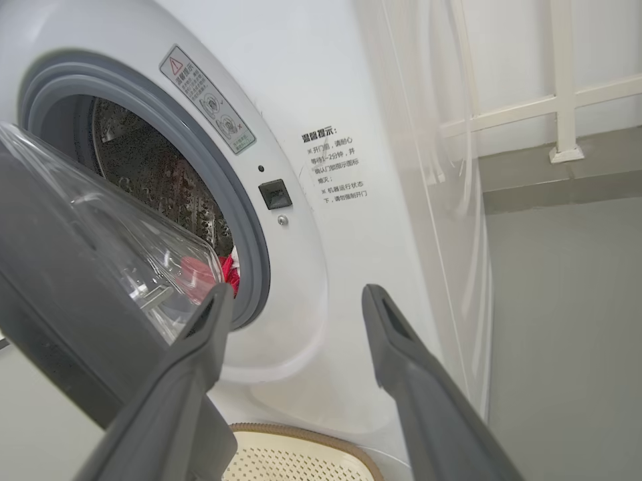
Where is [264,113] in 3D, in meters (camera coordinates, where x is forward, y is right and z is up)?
(0.192, -0.034, 0.076)

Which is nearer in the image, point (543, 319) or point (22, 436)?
point (543, 319)

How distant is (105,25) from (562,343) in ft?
2.376

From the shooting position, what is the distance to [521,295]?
669 millimetres

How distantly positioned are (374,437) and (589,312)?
0.470m

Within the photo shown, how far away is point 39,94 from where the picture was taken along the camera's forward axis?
27.1 cm

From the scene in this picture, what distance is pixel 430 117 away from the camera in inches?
10.03

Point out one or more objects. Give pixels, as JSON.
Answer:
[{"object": "drum", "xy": [146, 168]}]

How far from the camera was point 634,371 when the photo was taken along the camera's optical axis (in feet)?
1.600

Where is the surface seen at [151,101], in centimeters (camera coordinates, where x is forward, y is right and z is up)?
(23.3, -13.0, 10.7)

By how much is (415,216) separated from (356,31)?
109mm

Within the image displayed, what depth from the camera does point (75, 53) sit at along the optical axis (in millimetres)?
234

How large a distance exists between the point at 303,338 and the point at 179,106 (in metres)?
0.245

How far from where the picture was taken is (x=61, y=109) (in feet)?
1.008

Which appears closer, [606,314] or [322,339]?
[322,339]

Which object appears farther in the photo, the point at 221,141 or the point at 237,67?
the point at 221,141

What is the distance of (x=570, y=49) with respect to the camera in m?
0.773

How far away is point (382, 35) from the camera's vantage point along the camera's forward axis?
173mm
